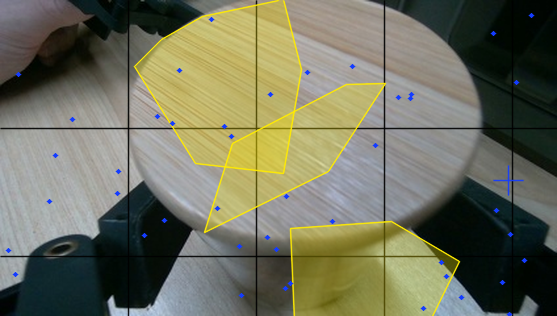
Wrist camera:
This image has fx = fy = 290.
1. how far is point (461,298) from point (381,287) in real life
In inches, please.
~1.0 inches
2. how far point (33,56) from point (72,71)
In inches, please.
~1.0 inches
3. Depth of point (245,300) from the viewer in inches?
~3.9 inches
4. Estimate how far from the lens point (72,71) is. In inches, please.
~7.0 inches
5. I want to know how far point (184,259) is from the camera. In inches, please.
~4.3 inches
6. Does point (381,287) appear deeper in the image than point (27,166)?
nope
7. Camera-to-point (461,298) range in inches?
~3.8 inches
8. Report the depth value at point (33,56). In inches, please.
~6.0 inches
